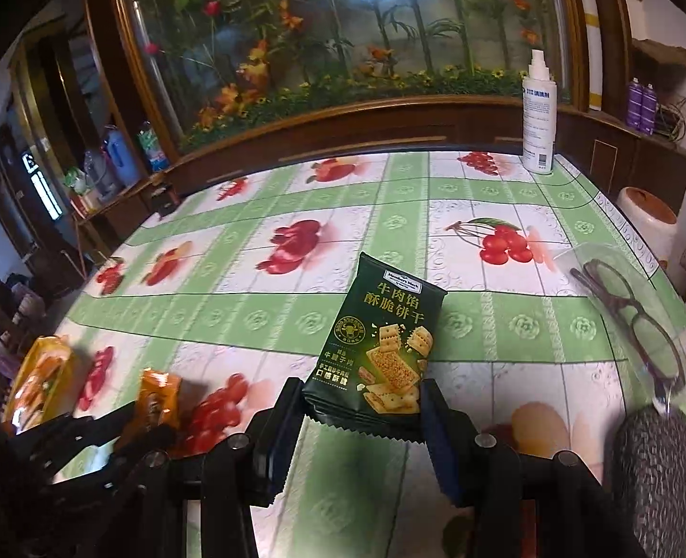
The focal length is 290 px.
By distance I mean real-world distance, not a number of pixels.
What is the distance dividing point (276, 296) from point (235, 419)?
11.0 cm

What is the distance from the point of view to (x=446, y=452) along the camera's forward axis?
2.73 inches

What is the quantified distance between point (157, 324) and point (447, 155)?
427 millimetres

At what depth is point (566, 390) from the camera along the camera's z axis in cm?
12.5

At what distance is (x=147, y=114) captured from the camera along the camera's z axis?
1.016 meters

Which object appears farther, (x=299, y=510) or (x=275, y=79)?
(x=275, y=79)

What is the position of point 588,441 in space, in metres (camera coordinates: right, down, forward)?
(0.134, 0.085, 0.098)

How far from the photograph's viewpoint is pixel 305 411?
0.107 metres

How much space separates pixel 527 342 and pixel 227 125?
132.7 cm

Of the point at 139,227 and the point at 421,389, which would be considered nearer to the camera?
the point at 421,389

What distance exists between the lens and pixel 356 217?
30.5 centimetres

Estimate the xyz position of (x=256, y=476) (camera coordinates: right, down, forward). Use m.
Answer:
(-0.024, 0.051, 0.062)

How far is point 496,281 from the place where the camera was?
198 millimetres

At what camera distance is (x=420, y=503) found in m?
0.107

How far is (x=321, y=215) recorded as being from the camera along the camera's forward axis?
0.325 meters

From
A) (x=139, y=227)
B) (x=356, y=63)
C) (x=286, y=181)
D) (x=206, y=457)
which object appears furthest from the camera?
(x=356, y=63)

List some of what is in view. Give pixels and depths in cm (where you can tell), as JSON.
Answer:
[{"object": "white spray bottle", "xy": [538, 115], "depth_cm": 25.8}, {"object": "clear sleeve", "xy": [633, 315]}, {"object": "dark green cracker packet", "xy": [382, 349], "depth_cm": 11.8}, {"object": "dark pouch", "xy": [657, 482]}]

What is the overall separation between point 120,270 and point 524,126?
65.2 cm
